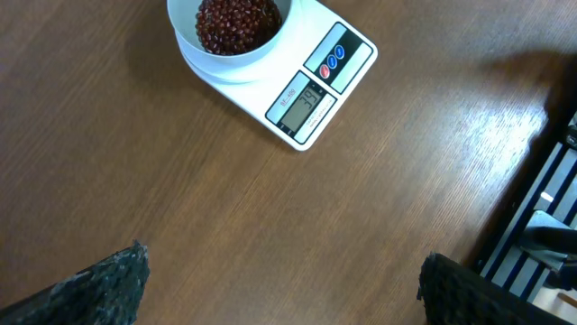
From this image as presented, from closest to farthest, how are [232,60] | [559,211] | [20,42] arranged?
[232,60]
[559,211]
[20,42]

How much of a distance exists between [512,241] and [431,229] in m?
0.082

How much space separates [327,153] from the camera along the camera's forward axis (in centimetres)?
34.5

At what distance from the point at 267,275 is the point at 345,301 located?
93 mm

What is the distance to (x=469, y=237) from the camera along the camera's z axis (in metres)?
0.332

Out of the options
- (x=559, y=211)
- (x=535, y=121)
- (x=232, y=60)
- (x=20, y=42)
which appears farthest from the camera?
(x=20, y=42)

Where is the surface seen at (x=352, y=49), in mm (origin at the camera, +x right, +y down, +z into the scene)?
(74, -132, 339)

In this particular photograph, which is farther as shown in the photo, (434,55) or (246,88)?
(434,55)

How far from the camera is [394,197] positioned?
0.338m

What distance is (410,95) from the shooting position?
0.350m

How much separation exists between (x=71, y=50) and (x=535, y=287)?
60.6cm

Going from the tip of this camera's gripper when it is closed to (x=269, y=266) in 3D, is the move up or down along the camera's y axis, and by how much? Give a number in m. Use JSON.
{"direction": "down", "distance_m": 0.084}

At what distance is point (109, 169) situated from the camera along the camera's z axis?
348mm

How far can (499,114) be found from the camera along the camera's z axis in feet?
1.136

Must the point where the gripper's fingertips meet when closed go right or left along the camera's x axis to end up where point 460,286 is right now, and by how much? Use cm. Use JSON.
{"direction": "right", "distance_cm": 4.7}

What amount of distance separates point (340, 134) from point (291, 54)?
0.107m

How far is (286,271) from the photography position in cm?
33.2

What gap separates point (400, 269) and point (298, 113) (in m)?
0.211

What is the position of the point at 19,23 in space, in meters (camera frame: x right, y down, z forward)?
(-0.344, -0.178, 0.371)

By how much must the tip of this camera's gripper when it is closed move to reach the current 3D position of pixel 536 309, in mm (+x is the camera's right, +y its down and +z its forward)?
(54, -2, -33)

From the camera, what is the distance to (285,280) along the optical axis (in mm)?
331

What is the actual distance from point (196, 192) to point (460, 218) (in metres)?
0.308

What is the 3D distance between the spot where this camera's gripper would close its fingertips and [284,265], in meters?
0.251

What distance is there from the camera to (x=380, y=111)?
0.349 meters

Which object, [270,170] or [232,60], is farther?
[270,170]

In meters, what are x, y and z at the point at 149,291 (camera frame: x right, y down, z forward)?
(-0.160, 0.146, 0.332)
